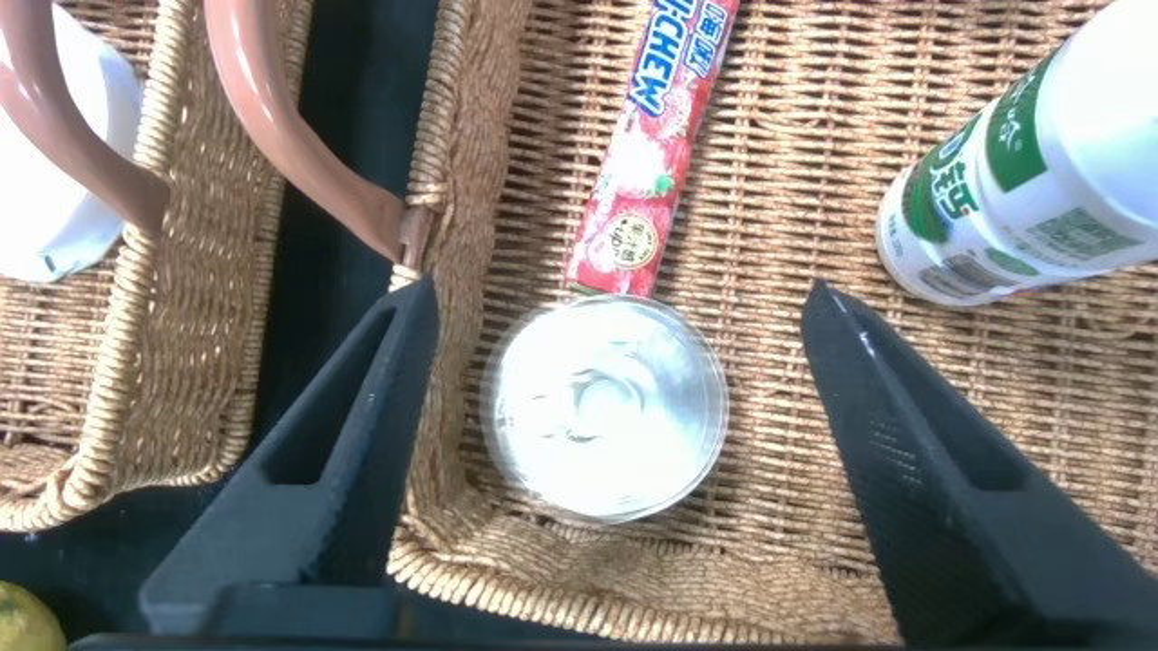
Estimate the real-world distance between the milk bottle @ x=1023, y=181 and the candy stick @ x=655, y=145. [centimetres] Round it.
11 centimetres.
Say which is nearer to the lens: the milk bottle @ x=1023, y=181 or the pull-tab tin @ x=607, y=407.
The milk bottle.
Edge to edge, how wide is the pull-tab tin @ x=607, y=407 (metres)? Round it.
0.07 metres.
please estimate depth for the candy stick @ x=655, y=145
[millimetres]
202 millimetres.
